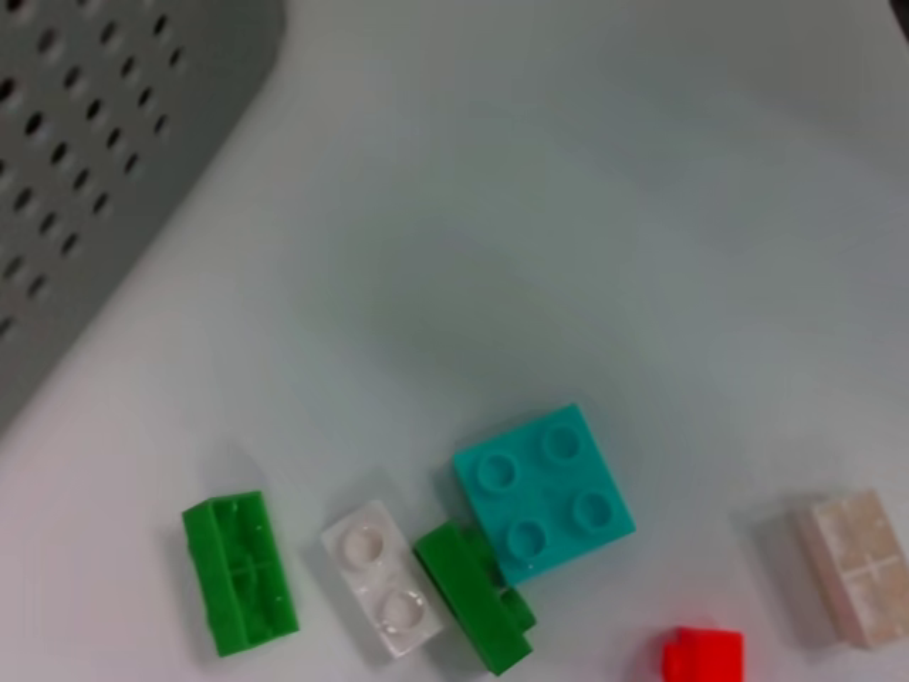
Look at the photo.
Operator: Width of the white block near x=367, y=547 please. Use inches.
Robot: approximately 0.6 inches
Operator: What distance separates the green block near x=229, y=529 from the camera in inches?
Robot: approximately 7.2 inches
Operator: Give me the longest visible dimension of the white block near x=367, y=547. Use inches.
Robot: approximately 1.2 inches
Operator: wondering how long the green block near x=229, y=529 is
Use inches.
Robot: approximately 1.2 inches
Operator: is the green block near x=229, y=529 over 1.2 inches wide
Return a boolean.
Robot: false
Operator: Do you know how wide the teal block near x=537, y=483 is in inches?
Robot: approximately 1.2 inches
